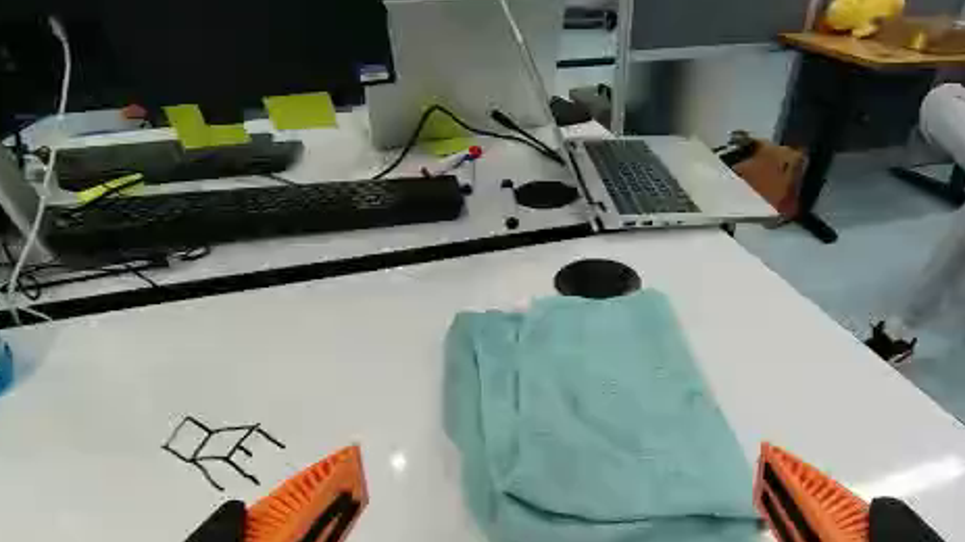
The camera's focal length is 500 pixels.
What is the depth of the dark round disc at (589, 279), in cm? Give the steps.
Physical size ≈ 9.2 cm
Edges: (553, 279), (640, 279)
Apparent size = 640 − 553 = 87 px
Depth = focal length × physical size / apparent size = 500 × 9.2 / 87 = 52.9 cm
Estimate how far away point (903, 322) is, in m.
1.480
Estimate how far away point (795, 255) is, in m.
2.089
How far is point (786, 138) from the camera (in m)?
2.431
